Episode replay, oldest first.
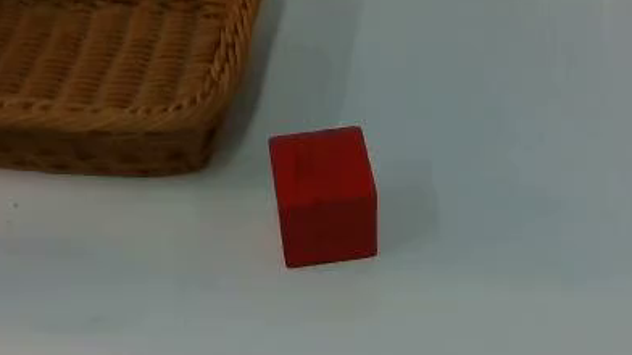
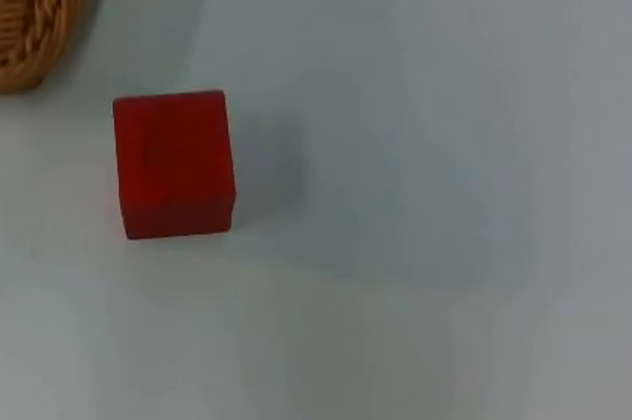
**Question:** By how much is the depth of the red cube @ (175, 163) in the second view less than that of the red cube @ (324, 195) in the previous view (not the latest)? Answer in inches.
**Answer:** 3.3

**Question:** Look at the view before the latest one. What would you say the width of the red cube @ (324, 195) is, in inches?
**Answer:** 1.9

